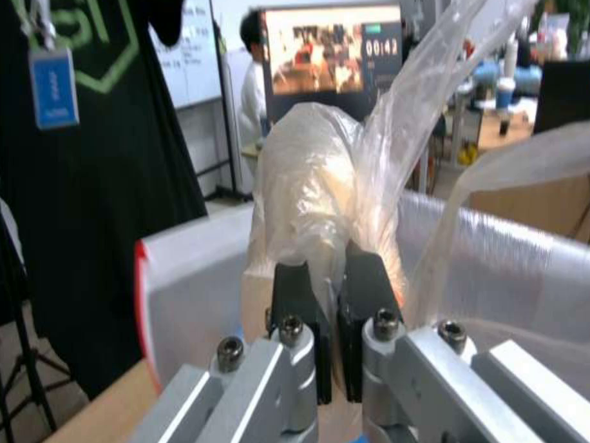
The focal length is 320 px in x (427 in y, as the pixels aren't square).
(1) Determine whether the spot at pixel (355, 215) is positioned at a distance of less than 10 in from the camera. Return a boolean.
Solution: true
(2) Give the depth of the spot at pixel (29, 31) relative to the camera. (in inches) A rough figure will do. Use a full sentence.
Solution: Looking through the camera, the spot at pixel (29, 31) is about 21 in away.
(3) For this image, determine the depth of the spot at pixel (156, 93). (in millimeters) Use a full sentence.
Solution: The distance between the lens and the spot at pixel (156, 93) is 664 mm.
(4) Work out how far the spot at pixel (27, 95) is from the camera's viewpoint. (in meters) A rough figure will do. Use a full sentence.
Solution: The spot at pixel (27, 95) sits 0.55 m from the camera.
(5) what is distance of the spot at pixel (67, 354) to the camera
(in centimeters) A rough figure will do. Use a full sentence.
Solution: The spot at pixel (67, 354) is at a depth of 66 cm.
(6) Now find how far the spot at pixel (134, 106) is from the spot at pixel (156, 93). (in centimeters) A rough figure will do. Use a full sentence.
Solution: Going straight from the spot at pixel (156, 93) to the spot at pixel (134, 106) covers 6 cm.
